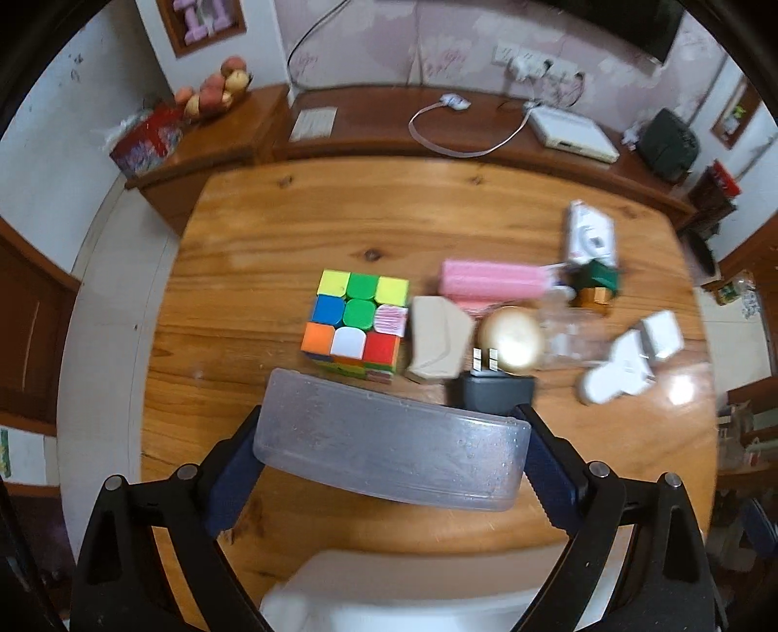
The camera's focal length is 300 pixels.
### What is the direct line distance between the beige wedge-shaped case at [438, 345] and the translucent plastic box at [394, 452]? A rough figure will do.
5 inches

### Which object lies further away from the lens, the translucent plastic box or the gold compact?
The gold compact

### Can you tell how far the puzzle cube is from the camera? A rough figure will do.
7 inches

### Between the puzzle cube at [358, 324] and the black plug adapter at [494, 392], what's the distance? A rough figure will do.
4 inches

